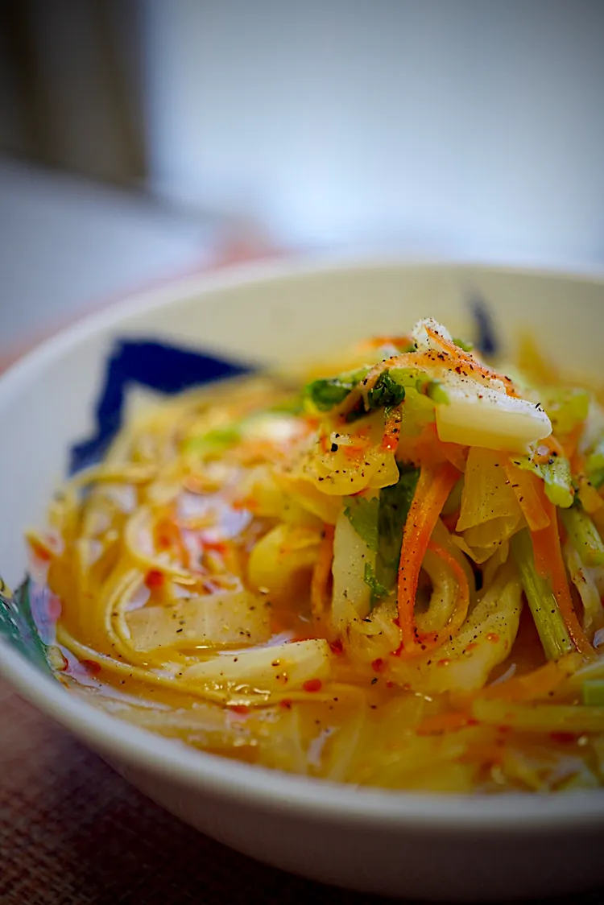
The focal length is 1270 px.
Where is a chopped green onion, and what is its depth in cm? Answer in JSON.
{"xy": [540, 600], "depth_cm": 31.2}
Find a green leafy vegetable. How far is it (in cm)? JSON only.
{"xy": [384, 527], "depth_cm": 31.8}
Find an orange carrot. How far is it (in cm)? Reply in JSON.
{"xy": [419, 541], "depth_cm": 30.8}
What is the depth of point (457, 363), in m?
0.314
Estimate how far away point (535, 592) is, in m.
0.313
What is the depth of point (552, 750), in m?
0.286
